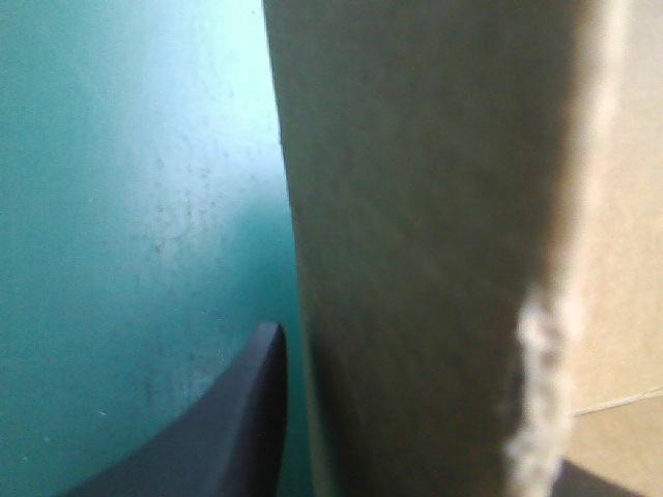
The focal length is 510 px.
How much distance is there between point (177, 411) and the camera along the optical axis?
0.982ft

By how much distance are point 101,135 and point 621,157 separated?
0.270 m

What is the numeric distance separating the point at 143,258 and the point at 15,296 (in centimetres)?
6.9

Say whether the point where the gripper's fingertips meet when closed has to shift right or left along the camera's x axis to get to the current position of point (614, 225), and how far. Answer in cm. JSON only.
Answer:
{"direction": "right", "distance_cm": 9.6}

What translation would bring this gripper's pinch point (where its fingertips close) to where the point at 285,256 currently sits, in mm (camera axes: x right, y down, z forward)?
(-28, -10, 203)

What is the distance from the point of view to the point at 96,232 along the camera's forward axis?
0.300m

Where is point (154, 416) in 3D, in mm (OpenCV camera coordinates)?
(-99, 111, 296)

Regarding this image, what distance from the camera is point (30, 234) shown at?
0.958ft

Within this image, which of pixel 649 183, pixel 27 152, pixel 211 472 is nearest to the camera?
pixel 211 472

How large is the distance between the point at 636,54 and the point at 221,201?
0.750 feet

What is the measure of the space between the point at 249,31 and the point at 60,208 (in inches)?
6.27

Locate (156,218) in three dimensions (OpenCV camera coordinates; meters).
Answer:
(-0.102, -0.002, 0.309)

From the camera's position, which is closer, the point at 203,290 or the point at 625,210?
the point at 625,210

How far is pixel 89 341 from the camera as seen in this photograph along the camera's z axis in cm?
29.3

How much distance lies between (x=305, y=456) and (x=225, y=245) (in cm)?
13.6

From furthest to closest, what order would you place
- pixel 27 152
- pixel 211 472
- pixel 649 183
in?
pixel 27 152
pixel 649 183
pixel 211 472

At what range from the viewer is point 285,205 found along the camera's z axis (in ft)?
1.071

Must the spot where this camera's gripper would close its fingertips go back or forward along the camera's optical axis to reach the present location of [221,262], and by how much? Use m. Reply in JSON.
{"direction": "forward", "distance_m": 0.194}

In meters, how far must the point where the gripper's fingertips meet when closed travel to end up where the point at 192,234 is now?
0.211

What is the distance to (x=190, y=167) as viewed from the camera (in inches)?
12.45

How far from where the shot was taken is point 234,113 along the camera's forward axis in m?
0.326

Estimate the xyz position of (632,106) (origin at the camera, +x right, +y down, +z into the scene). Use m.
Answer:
(0.099, -0.038, 0.167)

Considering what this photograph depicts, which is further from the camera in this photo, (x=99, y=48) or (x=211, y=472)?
(x=99, y=48)

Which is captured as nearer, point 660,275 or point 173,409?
point 660,275

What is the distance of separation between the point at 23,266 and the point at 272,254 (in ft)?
0.457

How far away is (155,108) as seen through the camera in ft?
1.036

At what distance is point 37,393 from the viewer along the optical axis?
0.284 metres
